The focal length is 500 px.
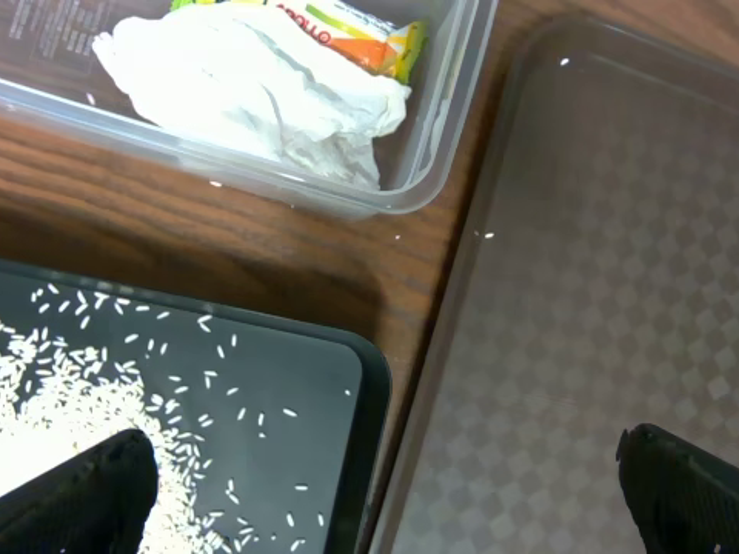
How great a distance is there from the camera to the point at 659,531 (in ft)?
0.272

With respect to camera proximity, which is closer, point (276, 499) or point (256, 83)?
point (256, 83)

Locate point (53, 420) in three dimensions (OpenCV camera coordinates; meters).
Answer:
(-0.155, 0.071, 0.248)

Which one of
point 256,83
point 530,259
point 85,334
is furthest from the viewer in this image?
point 530,259

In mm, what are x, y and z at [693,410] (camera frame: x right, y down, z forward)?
(189, 78, 283)

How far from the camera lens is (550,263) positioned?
0.916ft

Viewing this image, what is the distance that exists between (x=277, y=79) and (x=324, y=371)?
0.145 m

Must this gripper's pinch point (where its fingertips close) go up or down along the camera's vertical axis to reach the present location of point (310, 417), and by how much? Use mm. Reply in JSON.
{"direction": "down", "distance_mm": 40}

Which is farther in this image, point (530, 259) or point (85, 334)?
point (530, 259)

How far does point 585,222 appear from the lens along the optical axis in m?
0.283

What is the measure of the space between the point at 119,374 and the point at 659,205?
12.27 inches

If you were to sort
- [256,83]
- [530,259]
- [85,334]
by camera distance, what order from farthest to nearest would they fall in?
[530,259], [85,334], [256,83]

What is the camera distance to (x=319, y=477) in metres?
0.261

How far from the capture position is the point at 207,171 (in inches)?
10.42

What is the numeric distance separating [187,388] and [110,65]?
16.5 centimetres

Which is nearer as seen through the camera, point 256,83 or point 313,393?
point 256,83

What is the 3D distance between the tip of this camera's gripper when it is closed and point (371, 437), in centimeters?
17.5

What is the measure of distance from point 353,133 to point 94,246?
145 millimetres

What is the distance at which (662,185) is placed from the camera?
289 mm

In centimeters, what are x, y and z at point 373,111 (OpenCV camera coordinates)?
(0.2, -8.2, 24.7)

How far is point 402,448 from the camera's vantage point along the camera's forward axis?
26.5cm

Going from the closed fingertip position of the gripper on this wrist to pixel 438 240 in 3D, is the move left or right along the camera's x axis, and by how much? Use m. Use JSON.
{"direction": "right", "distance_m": 0.036}

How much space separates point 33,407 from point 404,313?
19.1cm

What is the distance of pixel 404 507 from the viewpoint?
264 millimetres

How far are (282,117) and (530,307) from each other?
0.164m

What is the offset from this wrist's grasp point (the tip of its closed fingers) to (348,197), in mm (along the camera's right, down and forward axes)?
(-9, -62, 82)

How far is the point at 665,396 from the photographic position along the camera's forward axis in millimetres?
282
